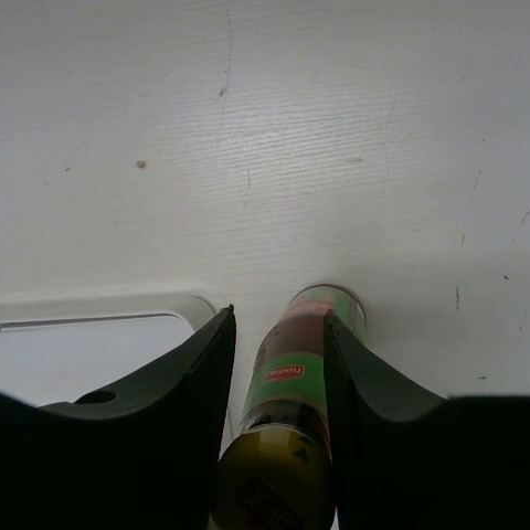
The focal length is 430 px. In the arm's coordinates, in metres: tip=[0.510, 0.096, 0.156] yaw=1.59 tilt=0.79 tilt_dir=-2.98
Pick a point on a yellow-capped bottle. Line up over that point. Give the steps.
Yellow-capped bottle: pixel (276, 468)
Spot straight below the gripper: (319, 273)
Gap right in the image ≈ 0.009 m (measured in the arm's xy plane; from this camera angle, the point appears left of the landing spot)
Gap up in the image ≈ -0.026 m
Image right, in the arm's axes = (cos(yaw), sin(yaw)) = (cos(1.59), sin(1.59)) = (-0.019, 1.000)
Image up, in the arm's axes = (-sin(yaw), cos(yaw)) = (-1.000, -0.019)
Move = gap right × image right + gap up × image up = 0.009 × (-0.019, 1.000) + (-0.026) × (-1.000, -0.019) = (0.026, 0.009) m
Target = tip + move = (0.510, 0.096) + (0.026, 0.009) = (0.536, 0.105) m
Length of the move = √(0.026² + 0.009²) = 0.028 m
Lined up to begin with (within 0.02 m)? 0.028 ≥ 0.02, so no
